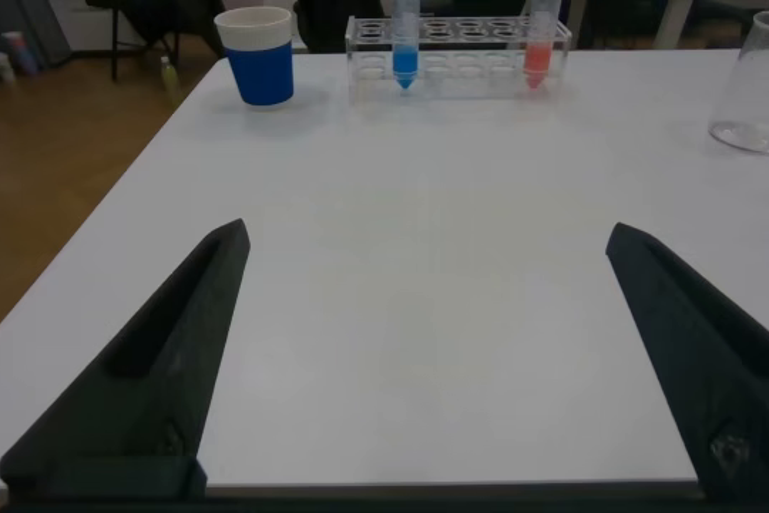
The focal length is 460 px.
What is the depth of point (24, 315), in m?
0.292
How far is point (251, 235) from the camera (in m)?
0.345
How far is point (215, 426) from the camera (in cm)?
23.6
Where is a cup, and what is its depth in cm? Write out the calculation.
Pixel: (252, 27)
Endpoints: (227, 57), (290, 55)
Size in pixels = √((290 − 227)² + (57 − 55)²) = 63 px
Real size ≈ 6.3 cm
Depth = focal length × real size ÷ size in pixels = 460 × 6.3 ÷ 63 = 46.0 cm
